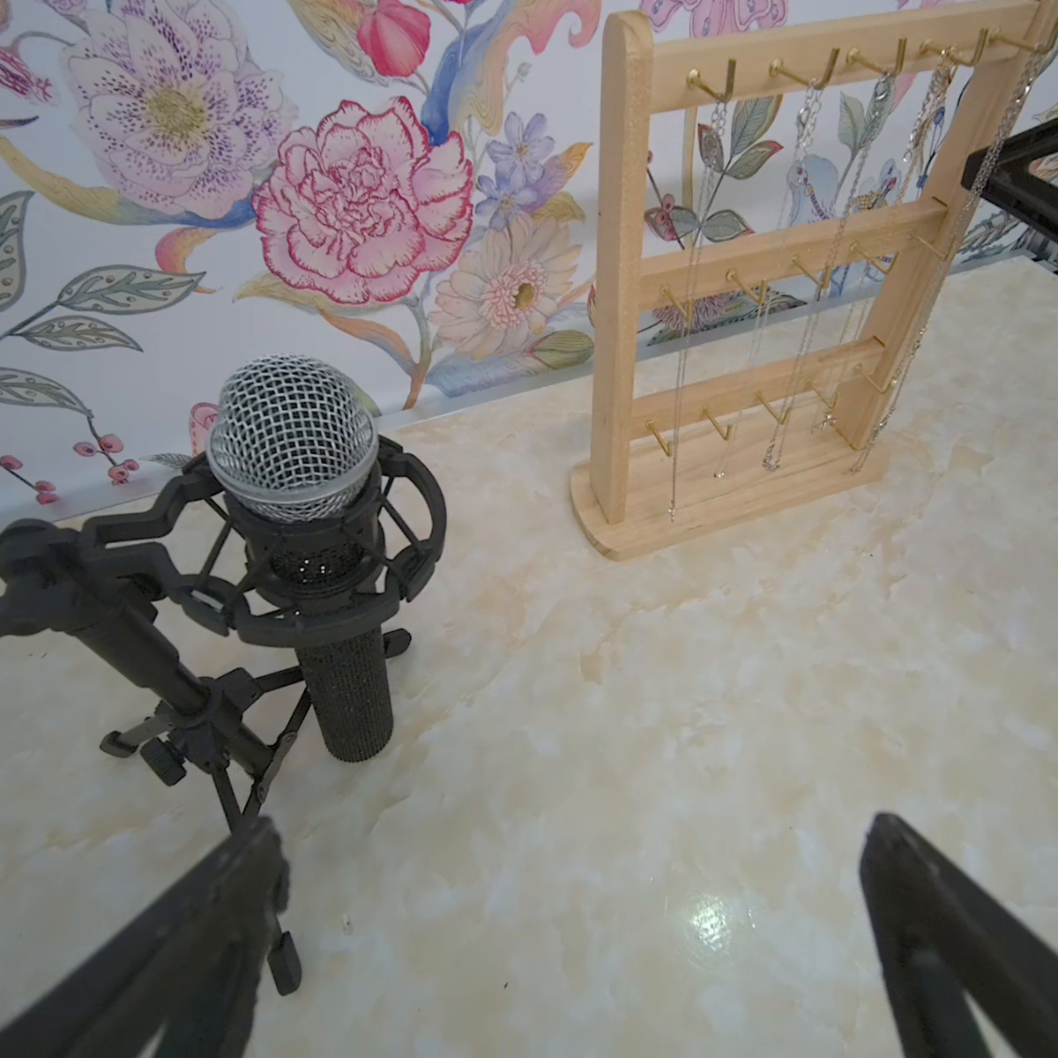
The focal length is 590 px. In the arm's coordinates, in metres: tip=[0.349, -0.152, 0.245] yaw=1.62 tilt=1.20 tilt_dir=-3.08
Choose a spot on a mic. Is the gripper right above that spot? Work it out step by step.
Mic: pixel (290, 438)
Where the gripper would land: (585, 1000)
Offset right in the picture: about -0.087 m
Offset up in the picture: about 0.109 m
Picture right, in the arm's axes = (cos(yaw), sin(yaw)) = (cos(1.62), sin(1.62)) = (-0.049, 0.999)
Picture up, in the arm's axes = (-sin(yaw), cos(yaw)) = (-0.999, -0.049)
Move = offset right * picture right + offset up * picture up = -0.087 * (-0.049, 0.999) + 0.109 * (-0.999, -0.049) = (-0.105, -0.092) m
Target = tip + move = (0.349, -0.152) + (-0.105, -0.092) = (0.244, -0.244) m
Distance to move = sqrt((-0.105)^2 + (-0.092)^2) = 0.140 m
Lined up (within 0.02 m)? 0.140 >= 0.02, so no
